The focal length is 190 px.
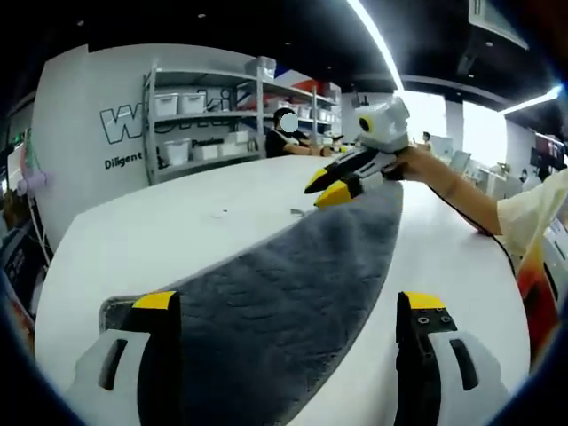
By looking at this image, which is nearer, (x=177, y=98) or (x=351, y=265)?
(x=351, y=265)

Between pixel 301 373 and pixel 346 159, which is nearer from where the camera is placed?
pixel 301 373

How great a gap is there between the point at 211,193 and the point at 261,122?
217.9 cm

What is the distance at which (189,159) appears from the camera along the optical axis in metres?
2.204

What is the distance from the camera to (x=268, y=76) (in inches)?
93.18

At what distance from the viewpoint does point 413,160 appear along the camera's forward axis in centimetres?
24.1

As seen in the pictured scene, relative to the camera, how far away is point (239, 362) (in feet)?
0.313

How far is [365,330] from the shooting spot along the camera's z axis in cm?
13.1

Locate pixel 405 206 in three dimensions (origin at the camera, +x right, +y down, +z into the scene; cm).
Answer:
(28.4, -1.6, 39.2)

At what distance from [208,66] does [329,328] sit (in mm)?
3285

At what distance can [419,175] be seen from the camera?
0.254m

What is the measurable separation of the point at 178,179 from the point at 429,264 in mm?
952

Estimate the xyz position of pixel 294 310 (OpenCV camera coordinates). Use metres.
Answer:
(0.006, 0.082, 0.145)

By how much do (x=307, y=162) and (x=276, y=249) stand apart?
0.870 meters

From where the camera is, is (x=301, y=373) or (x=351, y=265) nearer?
(x=301, y=373)

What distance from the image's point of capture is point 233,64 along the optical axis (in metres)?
2.375

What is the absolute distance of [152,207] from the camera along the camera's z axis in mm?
437

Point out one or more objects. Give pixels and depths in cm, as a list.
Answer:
- person [284,142]: 152.6 cm
- long dark grey towel [302,248]: 23.3 cm
- white table [177,231]: 30.9 cm
